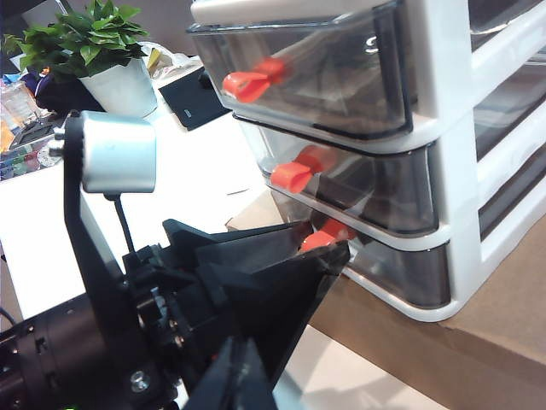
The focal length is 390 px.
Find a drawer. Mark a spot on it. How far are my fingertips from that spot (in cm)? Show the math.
Where the fingertips would meet: at (241, 355), depth ≈ 9.6 cm
Drawer: at (328, 74), depth ≈ 14.3 cm
Forward = object depth - fingertip depth = 14.3 - 9.6 = 4.7 cm
Right of the fingertips ≈ 2.8 cm
Down from the fingertips ≈ -8.4 cm
Straight-line distance = sqrt(forward^2 + right^2 + down^2) = sqrt(4.7^2 + 2.8^2 + (-8.4)^2) = 10.0 cm
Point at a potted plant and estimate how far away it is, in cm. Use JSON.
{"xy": [91, 46], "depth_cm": 79.4}
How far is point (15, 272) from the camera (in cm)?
55.3
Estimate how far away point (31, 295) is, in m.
0.493
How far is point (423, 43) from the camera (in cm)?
12.0
